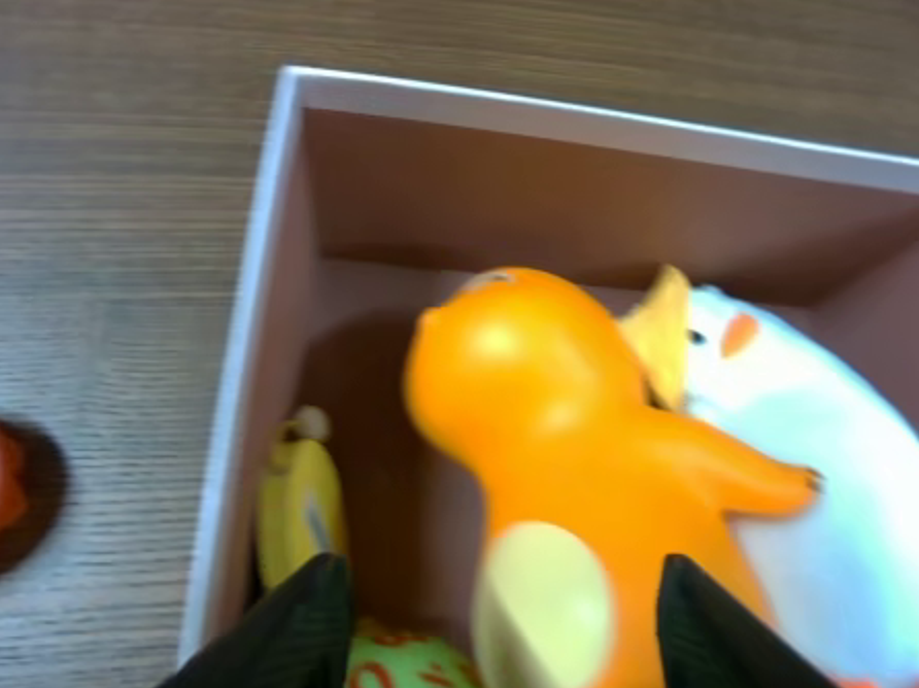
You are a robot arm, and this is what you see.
Which way, and how far, should the hand shift sideways to be centered on the green numbered ball at x=413, y=678? Round it. Left 2 cm
aim check on the orange toy duck at x=615, y=478, tolerance 2 cm Nope
What's the forward offset of the orange toy duck at x=615, y=478 from the fingertips along the tool axis? Round it. About 6 cm
Quick check: fingertips to the green numbered ball at x=413, y=678, along the approach axis, how far? Round it. About 3 cm
